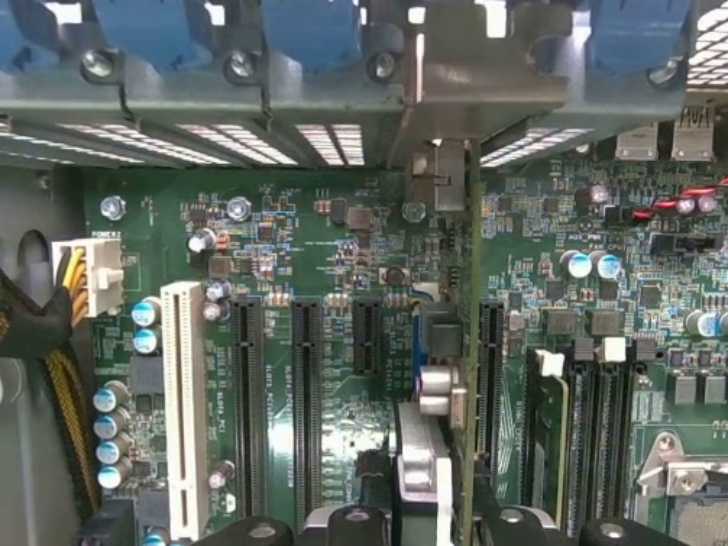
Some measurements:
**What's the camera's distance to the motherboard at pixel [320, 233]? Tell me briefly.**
Somewhere near 0.193 m.

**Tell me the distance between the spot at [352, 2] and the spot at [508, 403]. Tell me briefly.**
Somewhere around 0.159 m.

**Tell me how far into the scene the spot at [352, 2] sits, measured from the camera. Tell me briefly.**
0.070 m, roughly.

